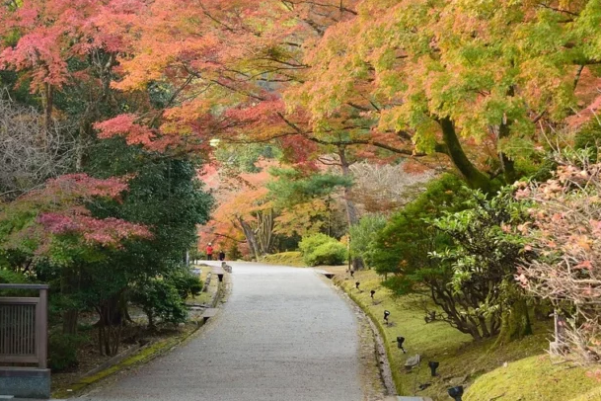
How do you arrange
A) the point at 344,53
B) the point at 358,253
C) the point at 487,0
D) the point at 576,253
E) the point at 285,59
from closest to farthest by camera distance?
the point at 576,253
the point at 487,0
the point at 344,53
the point at 285,59
the point at 358,253

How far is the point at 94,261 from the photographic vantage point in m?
13.2

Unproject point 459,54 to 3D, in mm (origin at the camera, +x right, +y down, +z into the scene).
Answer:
(1744, -1609, 8933)

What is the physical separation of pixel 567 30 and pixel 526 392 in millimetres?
3722

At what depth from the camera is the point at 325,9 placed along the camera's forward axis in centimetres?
1271

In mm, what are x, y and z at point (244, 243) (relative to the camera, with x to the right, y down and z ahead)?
(-3570, 2695, 50687)

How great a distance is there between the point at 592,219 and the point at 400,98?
25.4 ft

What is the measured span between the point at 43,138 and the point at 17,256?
2017mm

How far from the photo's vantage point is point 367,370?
1436 cm

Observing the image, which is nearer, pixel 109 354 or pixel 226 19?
pixel 226 19

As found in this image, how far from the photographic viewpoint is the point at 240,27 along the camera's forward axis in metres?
12.5

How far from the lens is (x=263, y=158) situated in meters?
39.9

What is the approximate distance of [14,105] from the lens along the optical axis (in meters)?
14.9

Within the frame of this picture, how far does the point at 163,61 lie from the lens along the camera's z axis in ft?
39.6

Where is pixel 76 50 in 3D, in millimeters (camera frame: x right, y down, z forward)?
(-3903, -2604, 13558)

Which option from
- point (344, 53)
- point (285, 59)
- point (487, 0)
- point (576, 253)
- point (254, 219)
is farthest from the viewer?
point (254, 219)

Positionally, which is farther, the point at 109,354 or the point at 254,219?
the point at 254,219

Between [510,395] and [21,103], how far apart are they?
1123 centimetres

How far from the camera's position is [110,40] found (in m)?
13.4

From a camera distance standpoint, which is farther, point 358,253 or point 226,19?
point 358,253

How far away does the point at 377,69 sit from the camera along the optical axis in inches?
397

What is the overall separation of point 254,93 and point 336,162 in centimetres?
717

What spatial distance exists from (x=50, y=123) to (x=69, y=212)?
10.5 ft
